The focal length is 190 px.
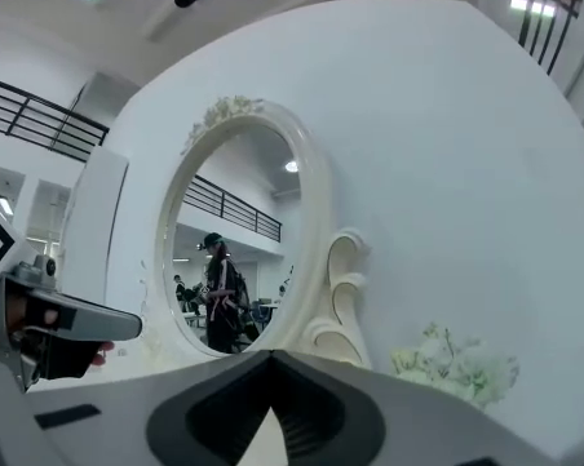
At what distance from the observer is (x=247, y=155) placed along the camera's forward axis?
45.7 cm

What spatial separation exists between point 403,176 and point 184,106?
0.910 m

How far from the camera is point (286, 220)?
358 millimetres

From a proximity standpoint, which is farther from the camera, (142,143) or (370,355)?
(142,143)

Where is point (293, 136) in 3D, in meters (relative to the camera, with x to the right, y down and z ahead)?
(0.006, -0.181, 0.349)

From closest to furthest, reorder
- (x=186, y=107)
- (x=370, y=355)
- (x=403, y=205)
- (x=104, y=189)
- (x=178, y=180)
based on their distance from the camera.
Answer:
1. (x=370, y=355)
2. (x=403, y=205)
3. (x=178, y=180)
4. (x=186, y=107)
5. (x=104, y=189)

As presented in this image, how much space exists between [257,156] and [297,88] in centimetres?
20.0

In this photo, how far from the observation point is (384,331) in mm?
235

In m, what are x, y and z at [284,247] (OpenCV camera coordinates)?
(-0.012, 0.025, 0.340)

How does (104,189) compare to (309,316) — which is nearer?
(309,316)

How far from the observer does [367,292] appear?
0.848ft

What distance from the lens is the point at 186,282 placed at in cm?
43.8

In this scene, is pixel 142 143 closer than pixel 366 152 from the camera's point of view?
No

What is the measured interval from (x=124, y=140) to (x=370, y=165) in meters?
1.880

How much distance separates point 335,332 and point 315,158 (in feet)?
0.875

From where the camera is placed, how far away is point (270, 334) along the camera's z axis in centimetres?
26.4

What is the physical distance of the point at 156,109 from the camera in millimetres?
951

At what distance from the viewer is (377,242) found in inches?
10.75

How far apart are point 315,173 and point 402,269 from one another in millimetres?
192

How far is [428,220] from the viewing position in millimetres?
254

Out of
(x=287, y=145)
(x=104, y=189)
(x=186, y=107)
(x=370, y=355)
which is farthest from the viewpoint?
(x=104, y=189)

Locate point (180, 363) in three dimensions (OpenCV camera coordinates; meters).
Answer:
(-0.248, 0.293, 0.340)

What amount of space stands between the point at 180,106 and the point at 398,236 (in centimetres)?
101.3
